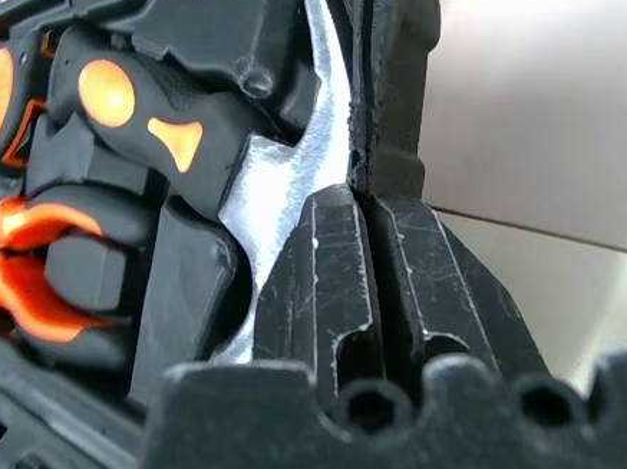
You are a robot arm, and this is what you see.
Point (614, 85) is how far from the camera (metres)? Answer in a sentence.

By my estimate, point (614, 85) is 0.183 m from the camera.

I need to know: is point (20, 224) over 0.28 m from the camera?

no

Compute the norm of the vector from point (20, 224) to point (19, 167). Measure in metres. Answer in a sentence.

distance from point (20, 224) to point (19, 167) is roughly 0.045 m

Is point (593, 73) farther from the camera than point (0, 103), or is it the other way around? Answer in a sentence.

Between point (0, 103) and point (593, 73), the one that lies farther from the camera is point (0, 103).

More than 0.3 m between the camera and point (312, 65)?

no

